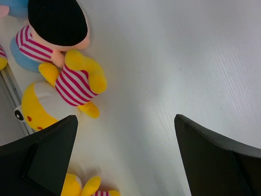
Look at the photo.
* **jaw tip to the loose boy doll @ <57, 19> distance:** 23 centimetres
